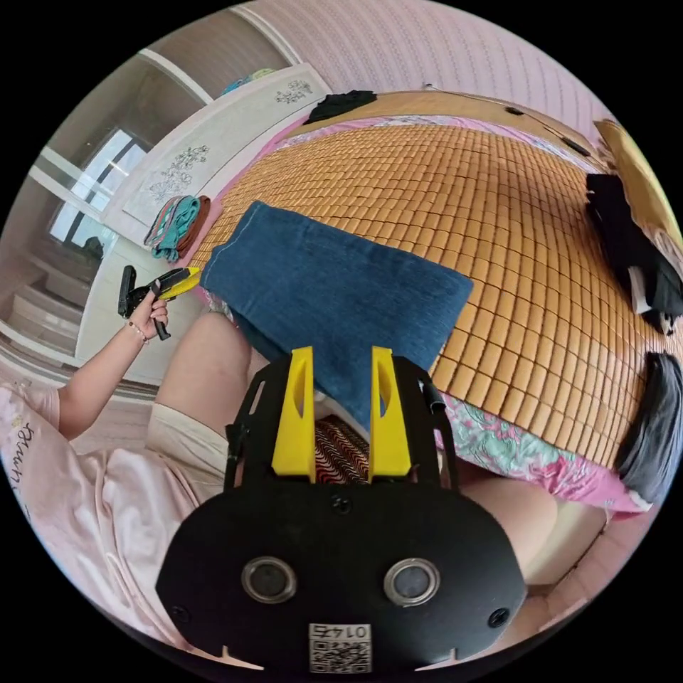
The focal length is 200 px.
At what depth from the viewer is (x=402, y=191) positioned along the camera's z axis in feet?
1.07

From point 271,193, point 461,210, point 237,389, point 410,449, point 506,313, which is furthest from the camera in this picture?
point 271,193

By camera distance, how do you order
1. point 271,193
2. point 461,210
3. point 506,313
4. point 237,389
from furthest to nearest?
point 271,193
point 237,389
point 461,210
point 506,313

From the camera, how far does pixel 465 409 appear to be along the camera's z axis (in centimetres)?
20.0

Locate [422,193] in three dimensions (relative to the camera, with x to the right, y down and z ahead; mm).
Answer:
(157, -305, 306)

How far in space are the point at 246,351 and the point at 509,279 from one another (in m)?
0.51

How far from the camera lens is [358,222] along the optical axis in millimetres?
335

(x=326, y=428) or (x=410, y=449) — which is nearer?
(x=410, y=449)

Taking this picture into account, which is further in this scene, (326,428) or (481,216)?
(326,428)

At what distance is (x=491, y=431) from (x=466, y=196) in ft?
1.30

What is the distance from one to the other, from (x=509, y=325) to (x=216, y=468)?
0.45 m

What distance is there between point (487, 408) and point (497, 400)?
1.5 centimetres

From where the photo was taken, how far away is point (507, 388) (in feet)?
0.60

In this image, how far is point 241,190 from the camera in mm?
664

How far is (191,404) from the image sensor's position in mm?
271

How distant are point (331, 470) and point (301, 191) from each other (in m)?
0.72

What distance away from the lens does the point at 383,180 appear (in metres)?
0.35

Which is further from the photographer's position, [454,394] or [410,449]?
[454,394]

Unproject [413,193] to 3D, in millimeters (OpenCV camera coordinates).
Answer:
(141, -310, 315)

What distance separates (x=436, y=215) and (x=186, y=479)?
0.54 m

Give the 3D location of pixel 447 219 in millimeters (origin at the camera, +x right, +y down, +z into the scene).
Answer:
(176, -214, 265)

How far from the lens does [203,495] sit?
0.17 meters

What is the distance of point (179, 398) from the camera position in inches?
10.55
